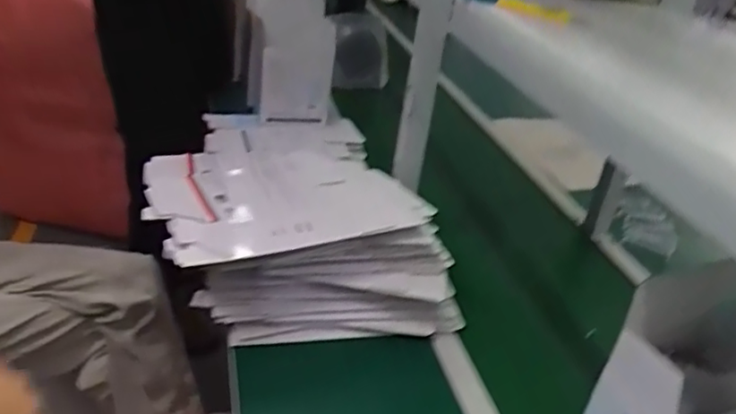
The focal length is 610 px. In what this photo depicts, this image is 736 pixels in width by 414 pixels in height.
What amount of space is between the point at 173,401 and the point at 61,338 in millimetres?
261

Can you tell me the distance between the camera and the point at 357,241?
84.9 centimetres

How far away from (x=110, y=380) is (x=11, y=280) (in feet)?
0.864

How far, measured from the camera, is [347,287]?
875 millimetres

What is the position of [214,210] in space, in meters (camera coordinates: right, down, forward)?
(-0.226, 0.005, 0.893)

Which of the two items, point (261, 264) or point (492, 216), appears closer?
point (261, 264)

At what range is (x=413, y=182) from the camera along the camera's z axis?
109.3 centimetres

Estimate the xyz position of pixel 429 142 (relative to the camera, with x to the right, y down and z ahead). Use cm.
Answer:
(10.9, -11.6, 107.9)

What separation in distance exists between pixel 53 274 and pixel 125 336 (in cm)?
17.5

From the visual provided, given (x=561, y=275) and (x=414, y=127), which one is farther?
(x=561, y=275)

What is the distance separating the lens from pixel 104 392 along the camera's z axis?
3.822 ft

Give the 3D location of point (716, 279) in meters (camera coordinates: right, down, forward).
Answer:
(0.360, 0.074, 0.626)

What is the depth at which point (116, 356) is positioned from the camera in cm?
115.9

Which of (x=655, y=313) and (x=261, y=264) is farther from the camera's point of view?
(x=261, y=264)

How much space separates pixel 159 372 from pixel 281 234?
1.791ft

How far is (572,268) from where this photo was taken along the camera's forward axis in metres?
1.412

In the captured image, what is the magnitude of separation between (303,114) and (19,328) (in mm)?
782

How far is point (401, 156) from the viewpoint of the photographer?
109.6 cm

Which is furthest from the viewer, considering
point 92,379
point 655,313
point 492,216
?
point 492,216

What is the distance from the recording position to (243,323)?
847mm

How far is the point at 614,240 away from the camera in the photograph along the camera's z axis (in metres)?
1.276

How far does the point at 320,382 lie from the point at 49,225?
1440 mm

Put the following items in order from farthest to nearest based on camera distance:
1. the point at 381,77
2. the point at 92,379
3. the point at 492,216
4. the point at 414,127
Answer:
the point at 381,77 → the point at 492,216 → the point at 92,379 → the point at 414,127
